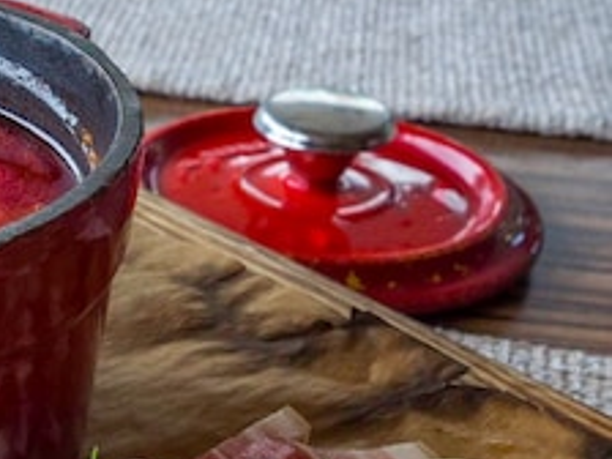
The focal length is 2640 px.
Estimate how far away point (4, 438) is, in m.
0.500
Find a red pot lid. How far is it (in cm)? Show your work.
Location: (353, 198)
Endpoints: (151, 135), (536, 252)
Size in the image = √((536 − 151)² + (252 − 135)²) = 402 px
Physical size ≈ 10.1 cm
Depth = focal length × physical size ÷ size in the image = 2640 × 10.1 ÷ 402 = 66.3 cm
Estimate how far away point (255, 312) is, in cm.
59.4
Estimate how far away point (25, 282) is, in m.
0.472
